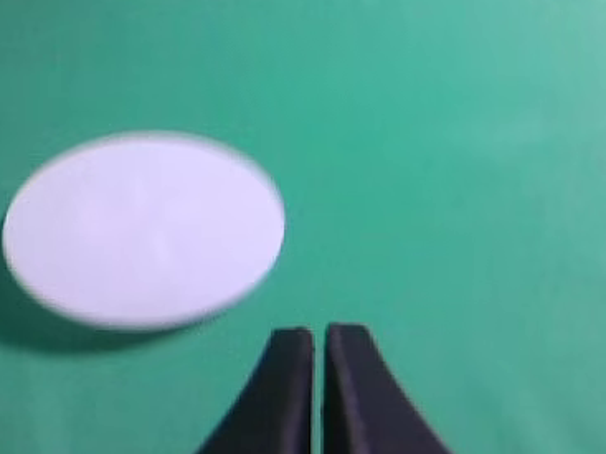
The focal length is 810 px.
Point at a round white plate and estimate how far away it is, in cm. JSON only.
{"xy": [147, 228], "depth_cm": 34.4}
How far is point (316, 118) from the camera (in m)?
0.417
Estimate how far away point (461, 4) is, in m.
0.507
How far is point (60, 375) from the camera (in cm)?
29.3
